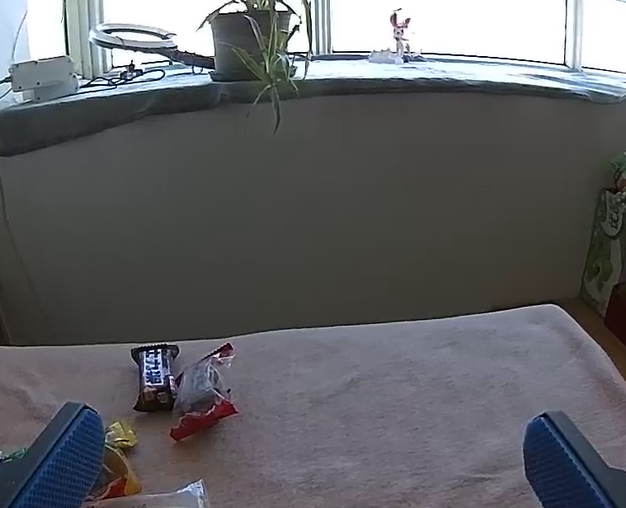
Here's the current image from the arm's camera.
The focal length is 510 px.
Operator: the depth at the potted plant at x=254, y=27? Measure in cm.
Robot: about 75.0 cm
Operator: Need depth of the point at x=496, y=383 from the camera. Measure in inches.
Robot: about 14.9 in
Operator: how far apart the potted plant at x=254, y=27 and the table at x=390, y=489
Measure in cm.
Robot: about 69.9 cm
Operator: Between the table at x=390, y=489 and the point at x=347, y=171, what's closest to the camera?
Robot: the table at x=390, y=489
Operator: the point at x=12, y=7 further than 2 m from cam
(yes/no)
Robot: no
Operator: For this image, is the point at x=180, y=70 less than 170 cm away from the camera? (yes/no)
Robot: yes
